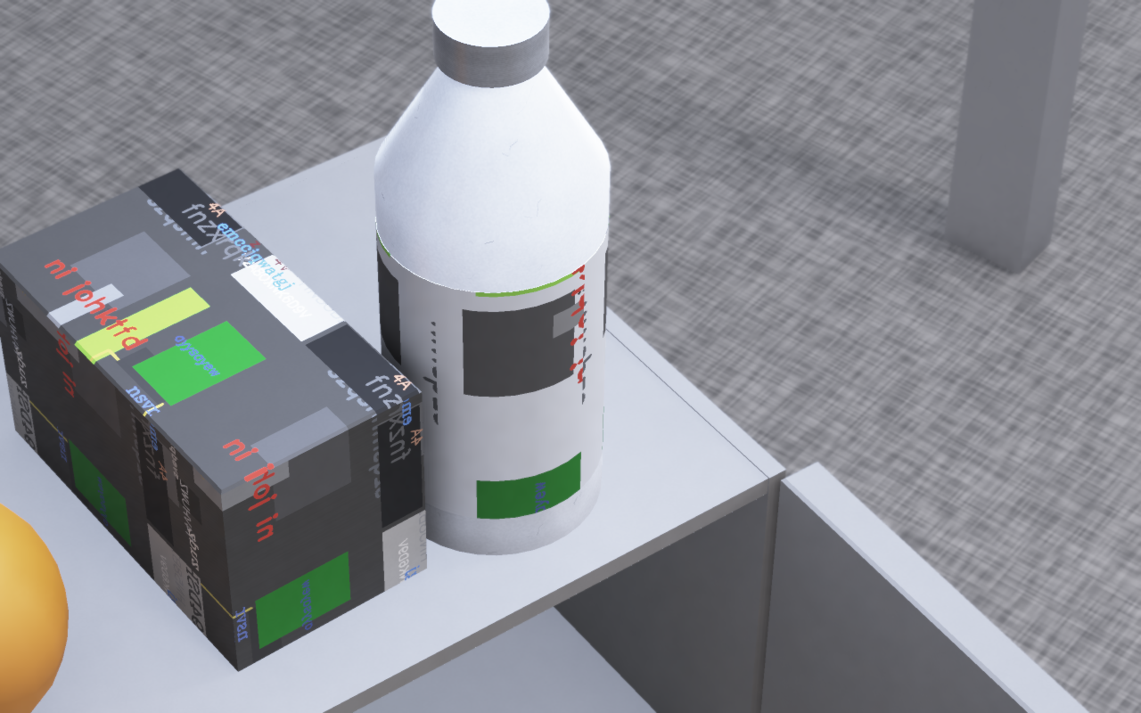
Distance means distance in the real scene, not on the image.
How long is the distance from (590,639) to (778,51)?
204.1 centimetres

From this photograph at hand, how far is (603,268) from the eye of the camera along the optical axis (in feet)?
2.618

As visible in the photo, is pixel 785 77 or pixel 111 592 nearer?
pixel 111 592

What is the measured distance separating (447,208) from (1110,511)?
1.838 metres

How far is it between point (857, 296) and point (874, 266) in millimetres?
46

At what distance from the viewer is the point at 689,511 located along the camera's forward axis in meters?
0.855

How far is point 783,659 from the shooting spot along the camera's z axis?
2.986 feet

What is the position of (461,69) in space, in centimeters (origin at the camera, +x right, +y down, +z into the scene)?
(-2.8, -7.3, 74.7)

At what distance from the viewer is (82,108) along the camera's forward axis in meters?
2.920

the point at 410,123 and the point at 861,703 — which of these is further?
the point at 861,703

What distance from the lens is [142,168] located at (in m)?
2.851

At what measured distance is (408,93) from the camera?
9.662 feet

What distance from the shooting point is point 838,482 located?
2.837ft

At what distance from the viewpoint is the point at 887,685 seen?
86.2cm

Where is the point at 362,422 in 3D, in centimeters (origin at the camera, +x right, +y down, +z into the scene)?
(-5.5, 1.7, 78.0)

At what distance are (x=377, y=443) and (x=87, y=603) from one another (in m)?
0.102

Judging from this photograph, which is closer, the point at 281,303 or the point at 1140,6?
the point at 281,303
